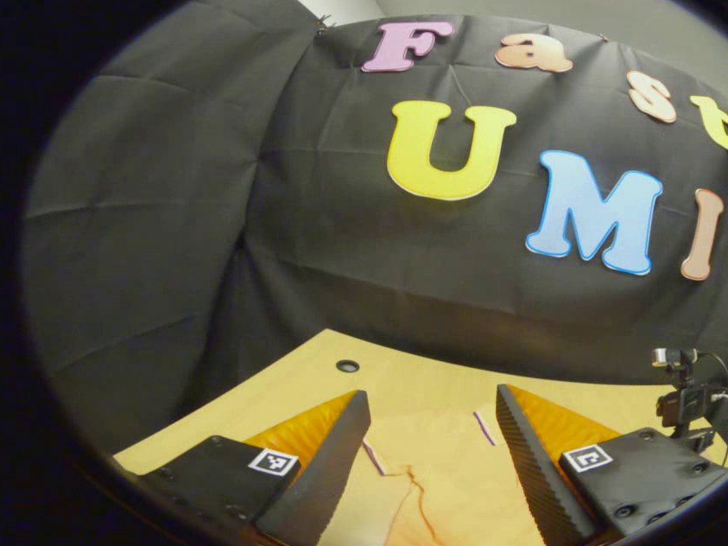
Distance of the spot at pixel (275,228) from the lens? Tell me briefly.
Somewhere near 38.0 inches.
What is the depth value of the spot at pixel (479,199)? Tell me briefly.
26.2 inches.
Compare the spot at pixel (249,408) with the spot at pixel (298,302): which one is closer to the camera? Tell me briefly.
the spot at pixel (249,408)
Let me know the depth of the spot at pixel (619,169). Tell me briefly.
The depth is 18.6 inches.
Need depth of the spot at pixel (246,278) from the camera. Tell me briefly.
Around 41.3 inches.
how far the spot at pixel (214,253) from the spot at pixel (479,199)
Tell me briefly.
37.8 inches or so.
